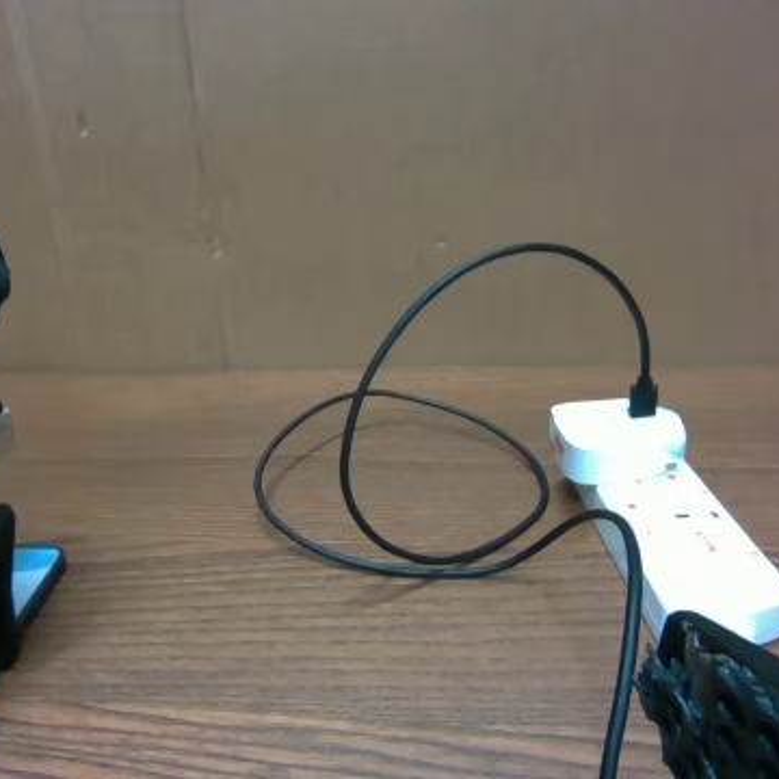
[request] Does the socket at (x=678, y=520) have to be shifted right or left in the frame to come in line with the gripper?
[reply] Left
[request] As pictured, are the gripper fingers to the left or the right of the charger at (x=617, y=444)?
[reply] Left
[request] Does forward motion of 40 cm put the gripper's fingertips on the near side of the point level with the charger at (x=617, y=444)? Answer yes or no.
[reply] No
